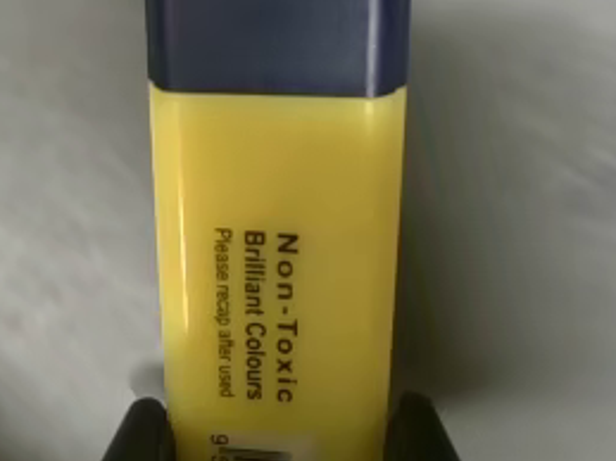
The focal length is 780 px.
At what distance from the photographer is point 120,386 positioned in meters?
0.109

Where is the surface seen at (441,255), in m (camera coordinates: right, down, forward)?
(0.017, 0.003, 0.100)

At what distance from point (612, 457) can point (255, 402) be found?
0.055 metres

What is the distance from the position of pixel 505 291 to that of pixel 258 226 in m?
0.040

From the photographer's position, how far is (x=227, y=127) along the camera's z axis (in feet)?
0.238

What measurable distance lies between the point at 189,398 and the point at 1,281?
36 mm

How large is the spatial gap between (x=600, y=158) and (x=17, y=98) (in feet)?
0.232

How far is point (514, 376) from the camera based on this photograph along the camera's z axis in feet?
0.348

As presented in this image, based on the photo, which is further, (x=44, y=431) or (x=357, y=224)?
(x=44, y=431)

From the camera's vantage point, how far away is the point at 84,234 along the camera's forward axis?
0.100 m

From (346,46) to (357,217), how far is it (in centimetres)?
1.7

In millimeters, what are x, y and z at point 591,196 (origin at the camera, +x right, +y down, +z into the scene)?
(34, -4, 95)

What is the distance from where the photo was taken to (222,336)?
3.19 inches

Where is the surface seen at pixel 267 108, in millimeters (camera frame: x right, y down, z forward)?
(-4, -11, 72)

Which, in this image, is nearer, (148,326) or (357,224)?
(357,224)

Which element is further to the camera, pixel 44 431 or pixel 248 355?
pixel 44 431

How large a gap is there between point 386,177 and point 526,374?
4.5cm

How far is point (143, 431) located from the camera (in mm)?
86

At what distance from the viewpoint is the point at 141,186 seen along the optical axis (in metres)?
0.097

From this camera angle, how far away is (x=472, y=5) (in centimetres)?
8.7

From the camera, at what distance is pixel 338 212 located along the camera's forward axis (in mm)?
75
